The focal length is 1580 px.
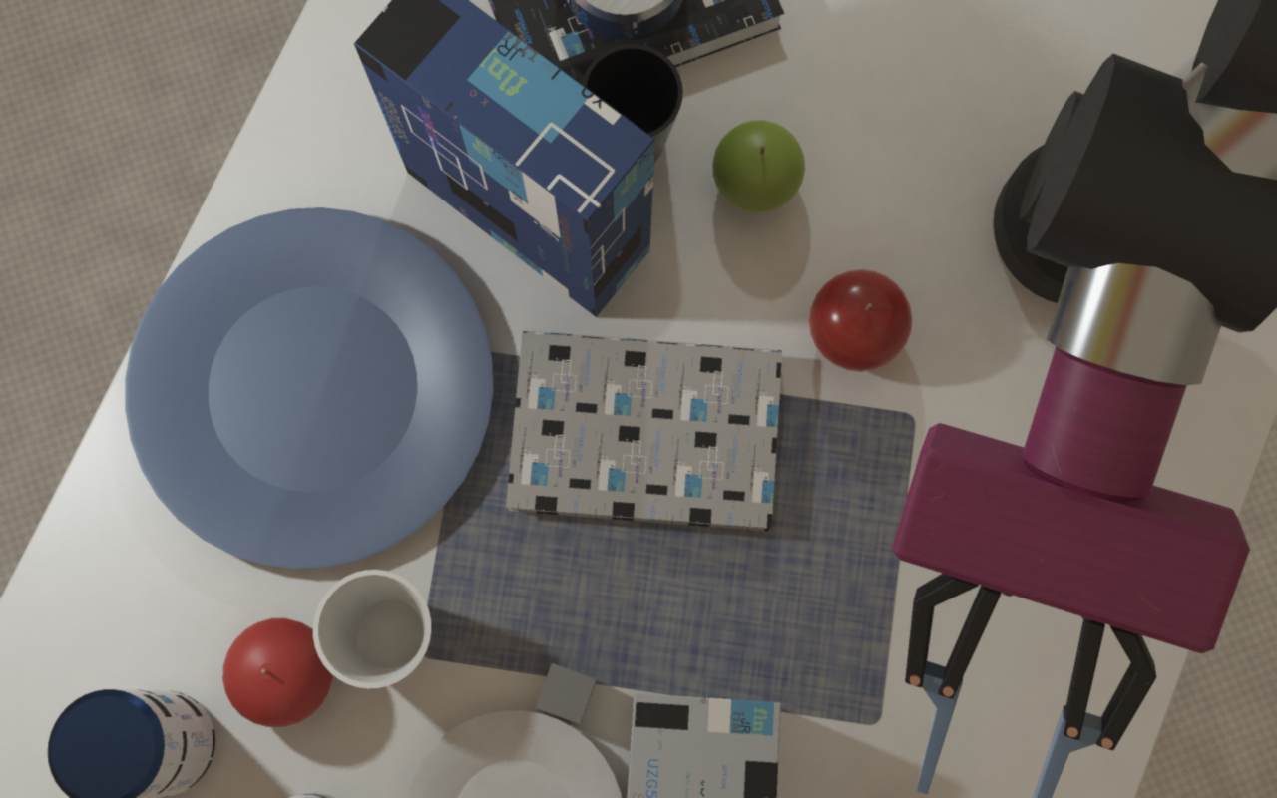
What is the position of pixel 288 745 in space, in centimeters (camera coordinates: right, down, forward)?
(-22.4, 22.2, 101.2)

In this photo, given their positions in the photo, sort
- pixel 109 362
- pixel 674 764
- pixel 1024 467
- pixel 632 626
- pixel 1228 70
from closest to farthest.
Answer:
pixel 1228 70 < pixel 1024 467 < pixel 674 764 < pixel 632 626 < pixel 109 362

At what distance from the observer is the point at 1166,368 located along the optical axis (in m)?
0.625

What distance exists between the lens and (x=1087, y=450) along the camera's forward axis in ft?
2.103

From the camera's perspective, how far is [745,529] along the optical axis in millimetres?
1039

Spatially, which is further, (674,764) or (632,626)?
(632,626)

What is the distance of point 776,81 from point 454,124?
0.309 meters

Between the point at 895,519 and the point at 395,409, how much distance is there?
1.109 feet

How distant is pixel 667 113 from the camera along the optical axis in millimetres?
1051

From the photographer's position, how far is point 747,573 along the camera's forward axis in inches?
40.72

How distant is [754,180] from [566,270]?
5.48 inches

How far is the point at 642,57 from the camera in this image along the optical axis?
1.020m

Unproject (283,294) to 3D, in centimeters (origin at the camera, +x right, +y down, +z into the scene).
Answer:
(-23.8, -7.0, 106.4)

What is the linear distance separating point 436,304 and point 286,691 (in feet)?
0.885

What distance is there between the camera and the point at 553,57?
3.527 feet

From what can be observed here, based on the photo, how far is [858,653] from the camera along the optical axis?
102.5cm

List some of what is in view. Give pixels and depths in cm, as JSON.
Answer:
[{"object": "cup", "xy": [638, 88], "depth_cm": 106.0}, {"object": "block", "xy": [566, 693], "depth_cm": 99.0}]

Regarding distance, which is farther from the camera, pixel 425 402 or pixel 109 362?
pixel 109 362
